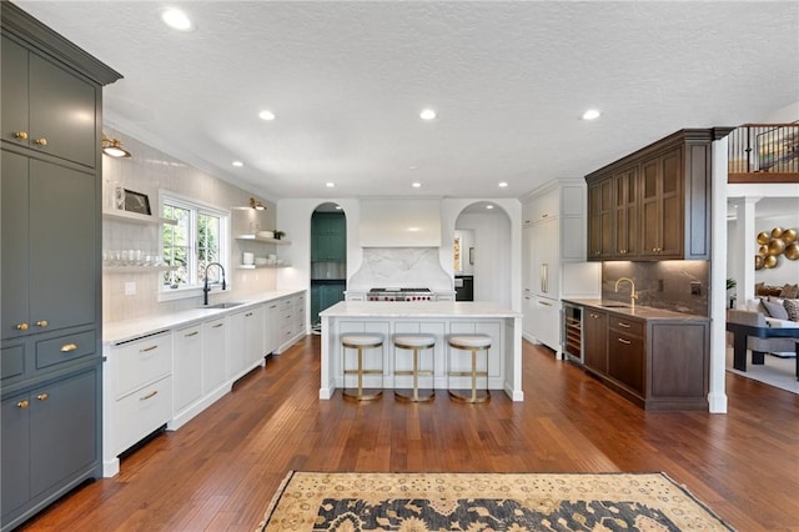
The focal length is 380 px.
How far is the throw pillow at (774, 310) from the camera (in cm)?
529.3
